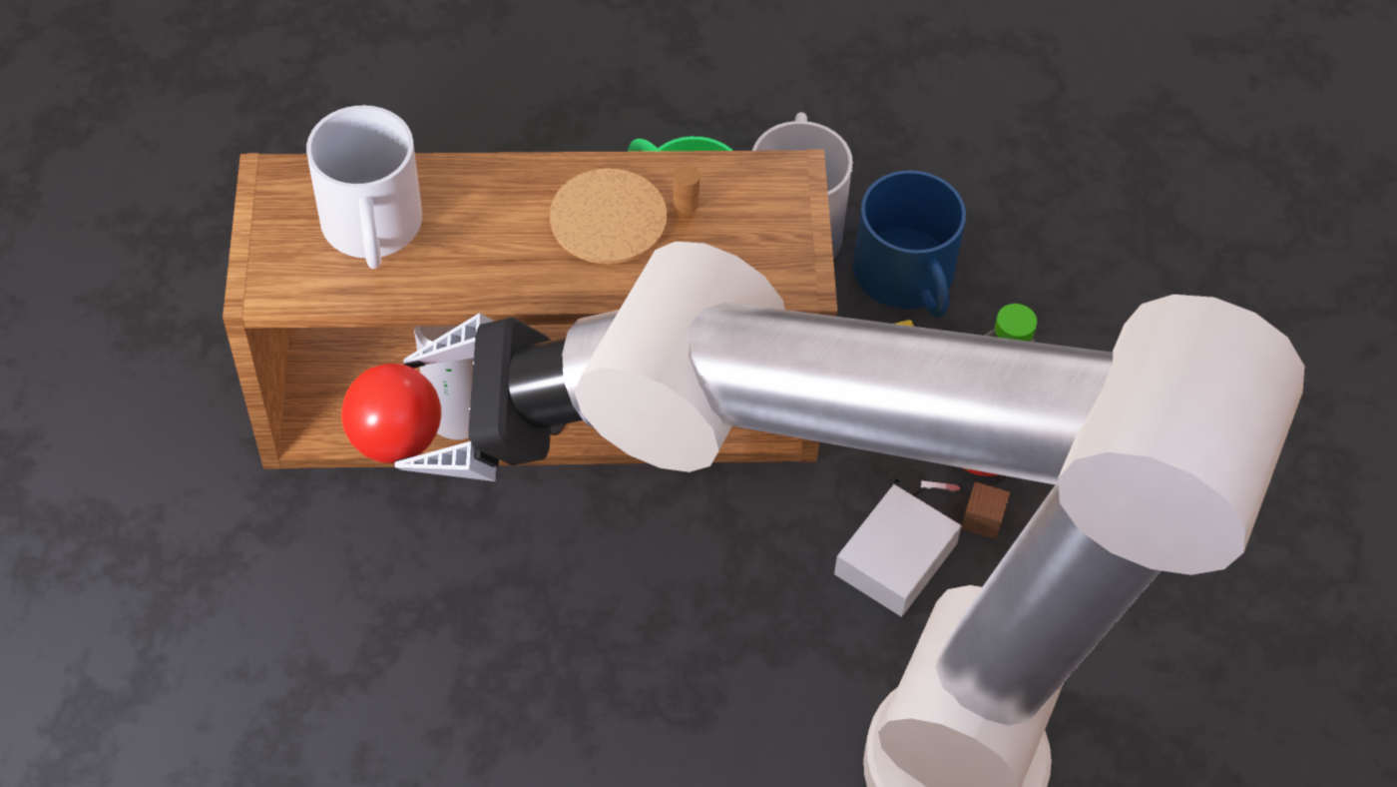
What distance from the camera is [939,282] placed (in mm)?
1809

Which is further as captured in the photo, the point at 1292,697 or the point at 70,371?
the point at 70,371

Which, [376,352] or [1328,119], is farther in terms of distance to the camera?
[1328,119]

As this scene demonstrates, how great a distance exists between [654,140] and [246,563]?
1.791ft

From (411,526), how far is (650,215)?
0.33 m

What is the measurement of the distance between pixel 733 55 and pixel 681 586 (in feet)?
1.86

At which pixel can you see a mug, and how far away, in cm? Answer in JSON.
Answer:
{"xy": [909, 225], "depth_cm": 191.7}

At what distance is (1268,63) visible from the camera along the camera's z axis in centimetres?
204.5

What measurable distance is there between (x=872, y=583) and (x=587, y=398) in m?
0.37

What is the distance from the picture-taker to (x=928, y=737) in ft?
4.88

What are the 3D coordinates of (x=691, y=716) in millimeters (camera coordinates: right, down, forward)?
(-6, 247, 1660)

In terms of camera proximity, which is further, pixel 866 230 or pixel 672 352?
pixel 866 230

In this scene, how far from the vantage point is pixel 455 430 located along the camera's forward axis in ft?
5.77

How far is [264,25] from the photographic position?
2.04 metres

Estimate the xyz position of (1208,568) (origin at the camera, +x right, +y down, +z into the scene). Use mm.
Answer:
(278, 95, 1181)

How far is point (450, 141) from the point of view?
77.42 inches

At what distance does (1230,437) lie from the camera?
3.739 ft

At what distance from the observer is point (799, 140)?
1871 millimetres
